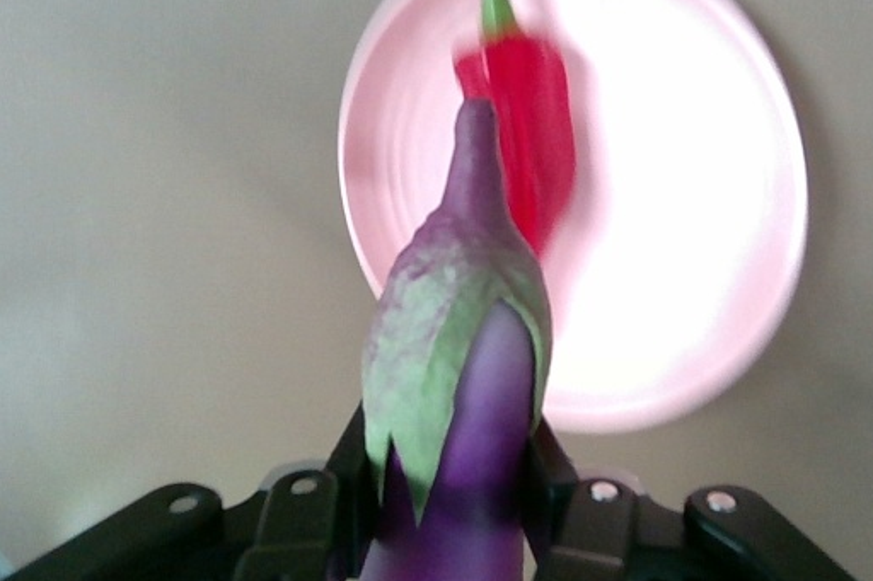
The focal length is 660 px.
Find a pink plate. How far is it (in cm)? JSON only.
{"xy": [694, 205], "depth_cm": 25.2}
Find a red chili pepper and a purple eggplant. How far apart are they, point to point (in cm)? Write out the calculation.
Red chili pepper: at (527, 111), depth ≈ 25.8 cm
Purple eggplant: at (454, 430), depth ≈ 11.9 cm
Offset in the image plane ≈ 8.1 cm
Depth offset = 25.8 - 11.9 = 13.9 cm
Total distance = √(offset in the image plane² + depth offset²) = √(8.1² + 13.9²) = 16.1 cm
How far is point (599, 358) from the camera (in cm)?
27.9
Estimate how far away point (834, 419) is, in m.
0.25
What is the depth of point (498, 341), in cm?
12.1
